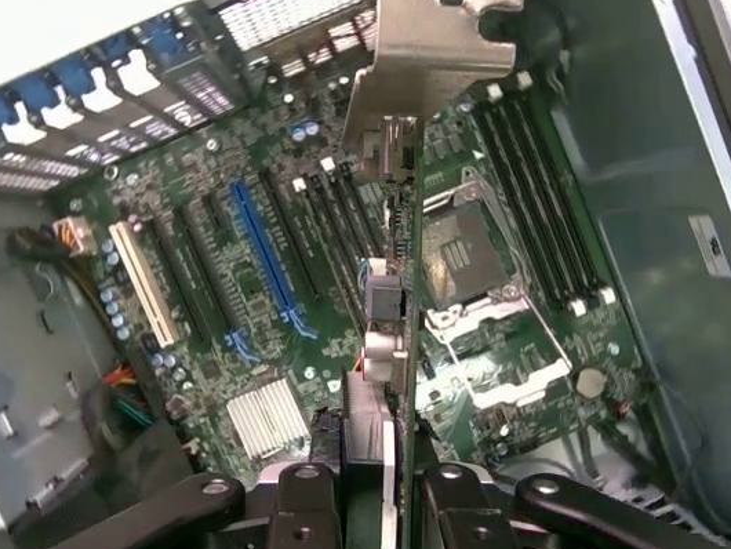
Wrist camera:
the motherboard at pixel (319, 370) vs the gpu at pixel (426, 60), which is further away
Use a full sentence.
Comparing how far the motherboard at pixel (319, 370) and the gpu at pixel (426, 60) are from the camera, the farther is the motherboard.

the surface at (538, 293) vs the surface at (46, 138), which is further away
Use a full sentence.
Comparing how far the surface at (538, 293) and the surface at (46, 138) are from the camera, the farther is the surface at (538, 293).

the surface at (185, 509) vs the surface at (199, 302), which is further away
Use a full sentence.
Comparing how far the surface at (185, 509) and the surface at (199, 302) are from the camera, the farther is the surface at (199, 302).

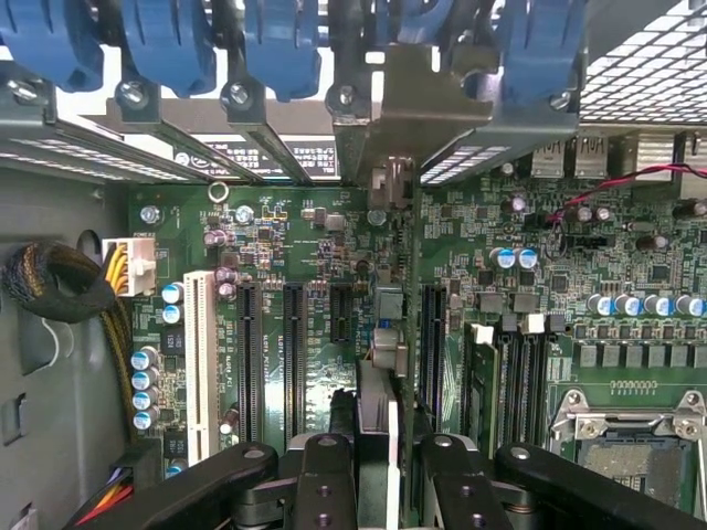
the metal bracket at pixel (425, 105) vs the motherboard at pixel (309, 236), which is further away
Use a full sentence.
Comparing how far the metal bracket at pixel (425, 105) and the motherboard at pixel (309, 236) are from the camera, the farther is the motherboard.

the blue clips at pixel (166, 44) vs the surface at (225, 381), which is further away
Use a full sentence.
Comparing how far the blue clips at pixel (166, 44) and the surface at (225, 381) are from the camera, the farther is the surface at (225, 381).

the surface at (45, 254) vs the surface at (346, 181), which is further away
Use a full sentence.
Comparing how far the surface at (45, 254) and the surface at (346, 181) are from the camera, the farther is the surface at (346, 181).

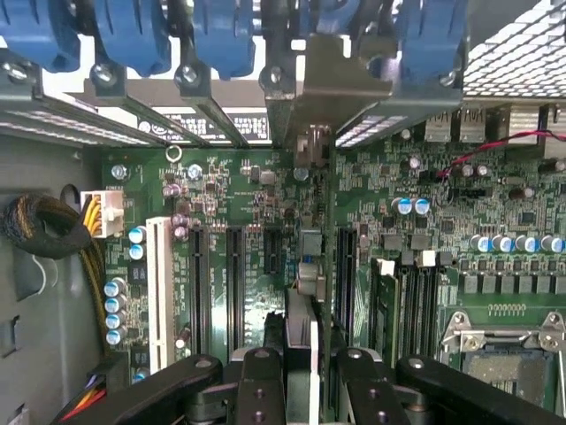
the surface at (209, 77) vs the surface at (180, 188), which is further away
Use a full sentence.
Comparing how far the surface at (209, 77) and the surface at (180, 188) are from the camera, the farther is the surface at (180, 188).

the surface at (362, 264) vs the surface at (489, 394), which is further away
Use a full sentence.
Comparing how far the surface at (362, 264) and the surface at (489, 394) are from the camera, the farther is the surface at (362, 264).

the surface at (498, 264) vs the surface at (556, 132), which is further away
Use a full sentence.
Comparing how far the surface at (498, 264) and the surface at (556, 132) are from the camera, the farther is the surface at (498, 264).

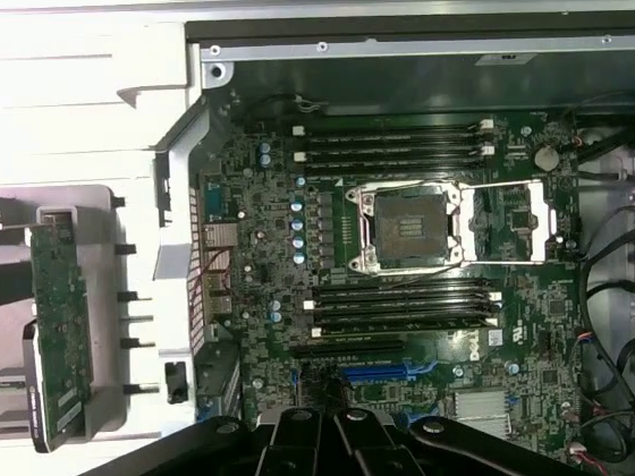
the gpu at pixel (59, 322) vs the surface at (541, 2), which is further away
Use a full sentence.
Comparing how far the gpu at pixel (59, 322) and the surface at (541, 2) are from the camera, the farther is the surface at (541, 2).

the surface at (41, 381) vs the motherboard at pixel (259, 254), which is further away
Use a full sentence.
Comparing how far the surface at (41, 381) and the motherboard at pixel (259, 254) are from the camera, the farther is the motherboard at pixel (259, 254).

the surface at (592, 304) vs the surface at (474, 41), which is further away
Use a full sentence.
Comparing how far the surface at (592, 304) and the surface at (474, 41) are from the camera, the farther is the surface at (592, 304).

